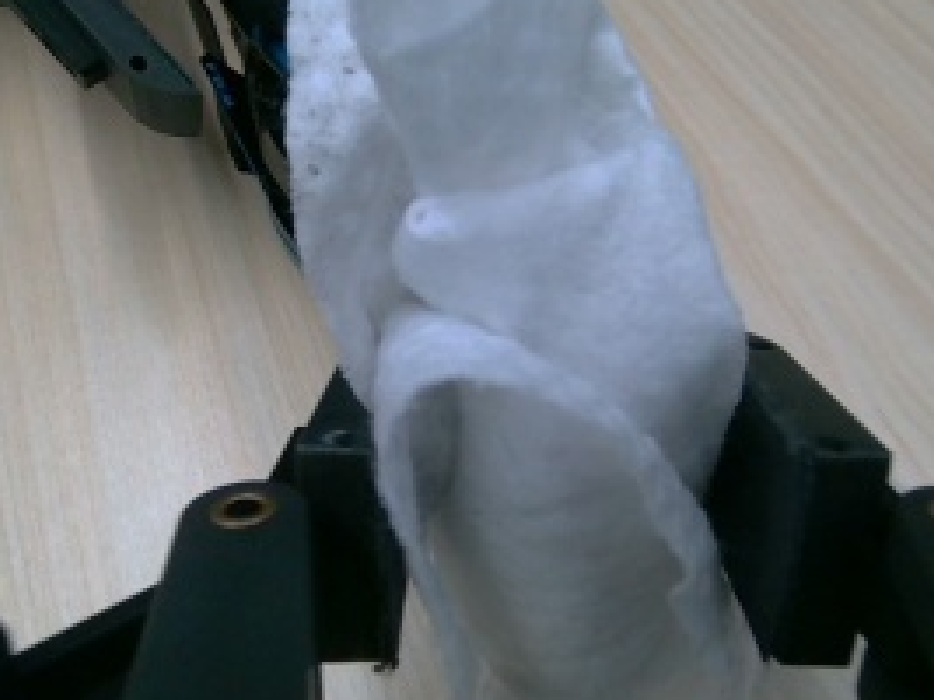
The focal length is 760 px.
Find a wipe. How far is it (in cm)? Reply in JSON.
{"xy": [512, 264], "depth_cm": 6.6}
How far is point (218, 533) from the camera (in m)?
0.06
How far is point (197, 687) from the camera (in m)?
0.05
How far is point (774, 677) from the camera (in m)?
0.13
